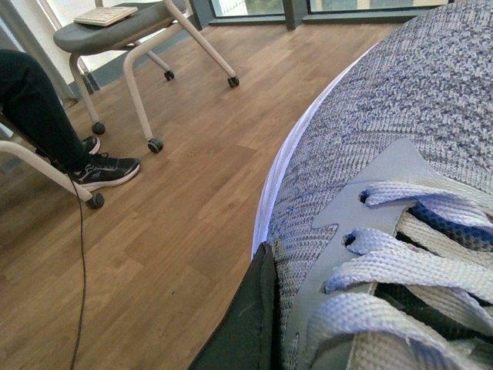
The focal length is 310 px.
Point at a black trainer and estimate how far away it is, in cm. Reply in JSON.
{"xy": [103, 171], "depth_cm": 109.2}
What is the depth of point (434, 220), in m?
0.07
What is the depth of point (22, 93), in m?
0.83
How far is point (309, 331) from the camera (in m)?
0.07
